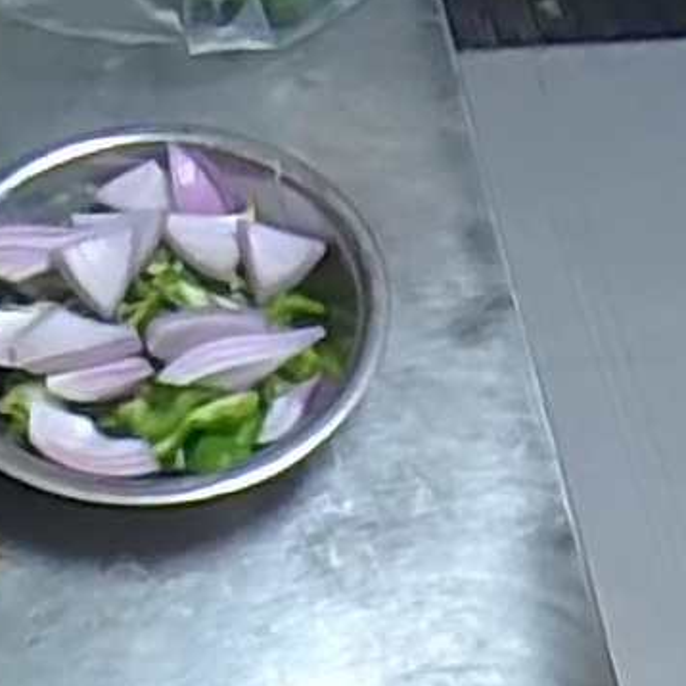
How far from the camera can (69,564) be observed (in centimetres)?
51.1

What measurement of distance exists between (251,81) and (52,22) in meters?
0.096

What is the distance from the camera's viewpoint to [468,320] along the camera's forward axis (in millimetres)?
583

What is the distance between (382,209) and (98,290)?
15.2 centimetres

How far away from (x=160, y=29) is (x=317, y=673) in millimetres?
297

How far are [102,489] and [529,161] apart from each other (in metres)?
1.371

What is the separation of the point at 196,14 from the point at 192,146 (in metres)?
0.083

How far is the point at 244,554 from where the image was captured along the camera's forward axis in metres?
0.516

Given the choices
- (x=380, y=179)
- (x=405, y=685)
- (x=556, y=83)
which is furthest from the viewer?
(x=556, y=83)

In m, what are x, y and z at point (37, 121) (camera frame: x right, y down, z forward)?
(-0.142, -0.103, 0.658)

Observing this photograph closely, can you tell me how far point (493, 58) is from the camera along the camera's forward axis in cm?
186.1

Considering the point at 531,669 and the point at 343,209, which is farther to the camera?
the point at 343,209

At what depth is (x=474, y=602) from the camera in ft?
1.669

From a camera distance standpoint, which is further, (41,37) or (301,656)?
(41,37)

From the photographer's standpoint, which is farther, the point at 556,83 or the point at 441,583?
the point at 556,83

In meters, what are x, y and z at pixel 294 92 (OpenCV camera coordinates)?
(-0.023, -0.118, 0.668)

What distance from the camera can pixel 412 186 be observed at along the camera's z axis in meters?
0.628

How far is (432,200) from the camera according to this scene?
62.4 cm

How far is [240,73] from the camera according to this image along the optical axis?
661mm

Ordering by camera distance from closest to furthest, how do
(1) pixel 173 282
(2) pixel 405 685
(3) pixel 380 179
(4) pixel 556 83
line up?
(2) pixel 405 685, (1) pixel 173 282, (3) pixel 380 179, (4) pixel 556 83

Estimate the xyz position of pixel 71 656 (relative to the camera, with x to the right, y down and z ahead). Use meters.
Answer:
(-0.093, 0.107, 0.491)

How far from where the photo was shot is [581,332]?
1.577m

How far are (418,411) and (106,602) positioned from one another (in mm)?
140
